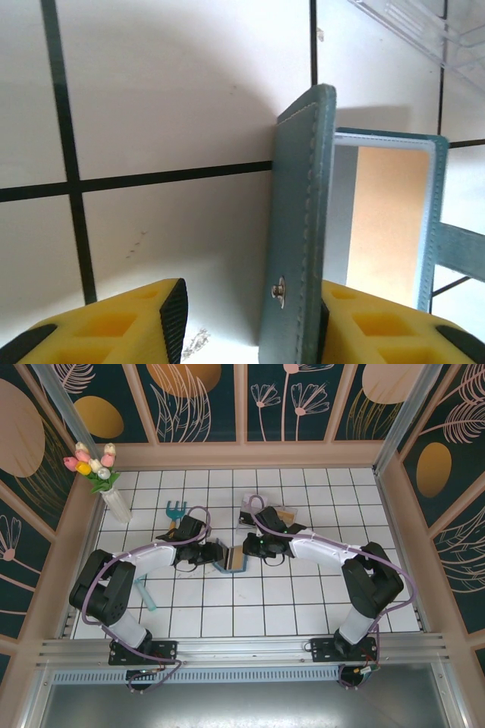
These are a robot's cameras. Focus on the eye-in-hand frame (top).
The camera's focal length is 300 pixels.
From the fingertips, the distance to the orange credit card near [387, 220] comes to 8 centimetres.
